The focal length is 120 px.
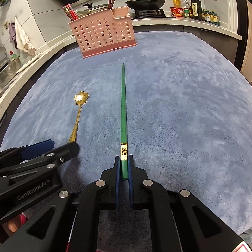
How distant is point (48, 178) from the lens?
0.07 m

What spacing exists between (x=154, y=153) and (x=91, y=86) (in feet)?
0.58

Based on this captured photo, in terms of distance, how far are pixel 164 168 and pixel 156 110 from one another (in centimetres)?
7.8

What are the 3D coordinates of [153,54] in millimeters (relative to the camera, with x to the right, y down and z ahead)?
(71, -182, 261)

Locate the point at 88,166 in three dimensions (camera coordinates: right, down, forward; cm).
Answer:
(-4.4, 4.8, 13.2)

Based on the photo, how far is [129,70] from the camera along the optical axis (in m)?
0.23

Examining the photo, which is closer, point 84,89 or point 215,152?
point 215,152

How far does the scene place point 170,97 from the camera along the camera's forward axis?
16.6 centimetres

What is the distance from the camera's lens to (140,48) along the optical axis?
0.973 ft

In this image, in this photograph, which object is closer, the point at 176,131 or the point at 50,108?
the point at 176,131

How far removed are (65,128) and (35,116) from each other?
4.98 inches

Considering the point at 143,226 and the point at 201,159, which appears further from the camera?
the point at 201,159

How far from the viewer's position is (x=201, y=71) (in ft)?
0.63

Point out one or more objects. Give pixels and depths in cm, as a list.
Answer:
- pink basket (104, 33): 27.6 cm
- green chopstick (123, 108): 17.0 cm

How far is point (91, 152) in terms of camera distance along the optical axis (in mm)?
142

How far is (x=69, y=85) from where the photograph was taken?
0.25m

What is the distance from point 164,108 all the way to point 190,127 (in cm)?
4.5

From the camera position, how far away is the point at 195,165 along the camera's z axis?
0.11 meters
